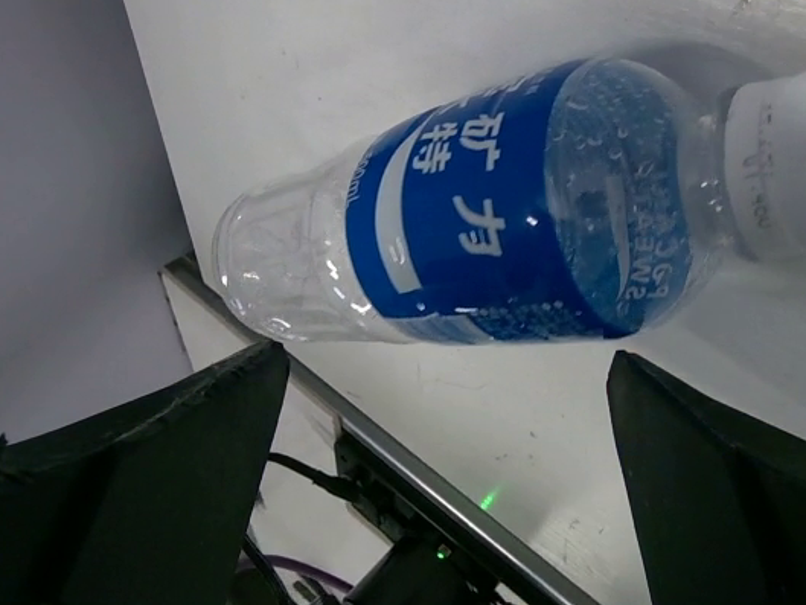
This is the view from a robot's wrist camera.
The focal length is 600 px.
1. Would an on-camera flash light the blue-labelled bottle near column 485, row 209 more strongly than the metal rail near column 398, row 464?
yes
2. If each object's y is its pixel distance from the top edge of the image, which is nearer zero, the metal rail near column 398, row 464 or the blue-labelled bottle near column 485, row 209?
the blue-labelled bottle
3. Rotate this image 180 degrees: would the metal rail near column 398, row 464 then appear higher than the blue-labelled bottle near column 485, row 209?
yes
